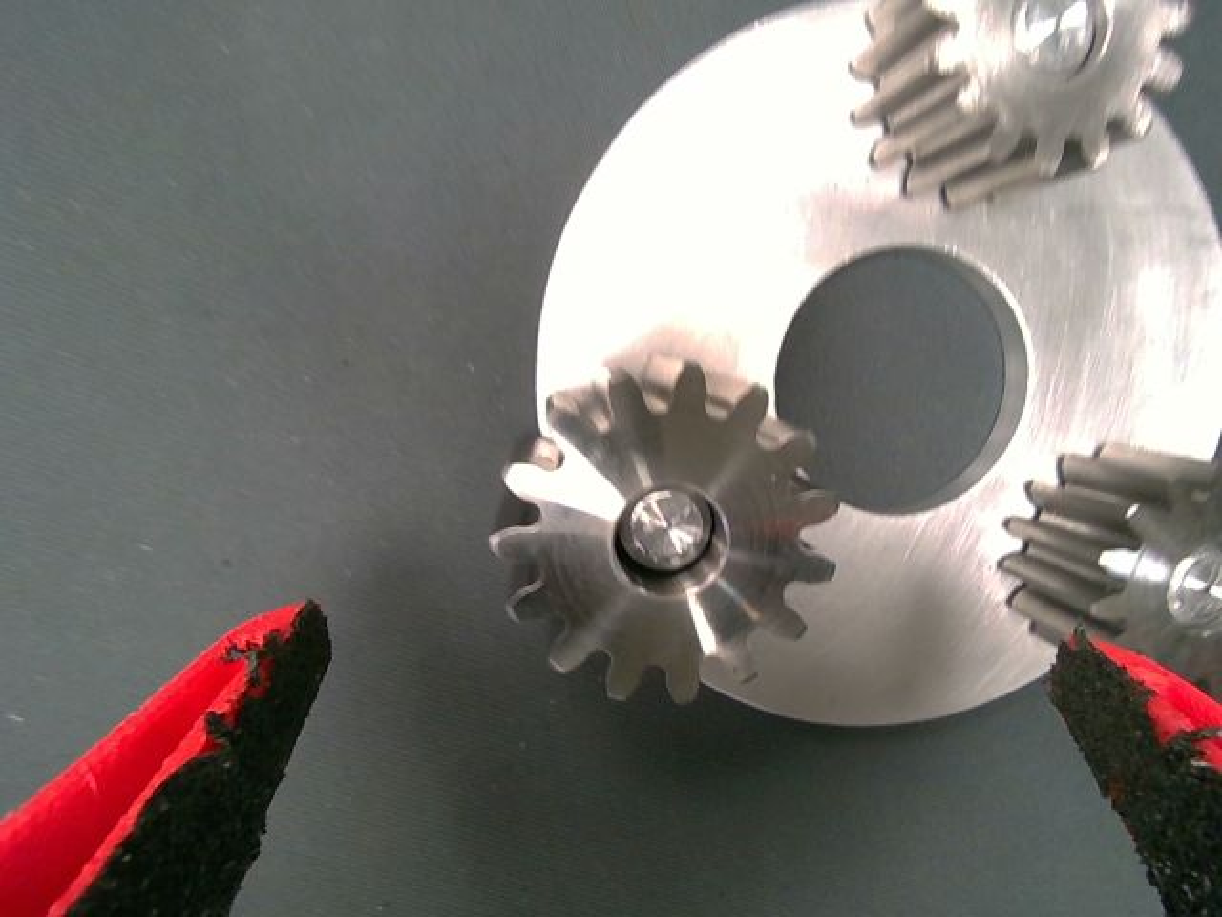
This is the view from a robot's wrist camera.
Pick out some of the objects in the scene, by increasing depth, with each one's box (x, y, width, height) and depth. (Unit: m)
1. metal gear: [491, 357, 347, 346]; 0.107 m
2. metal gear: [852, 0, 339, 206]; 0.107 m
3. metal gear: [1002, 445, 220, 254]; 0.124 m
4. round metal plate: [537, 2, 685, 722]; 0.130 m

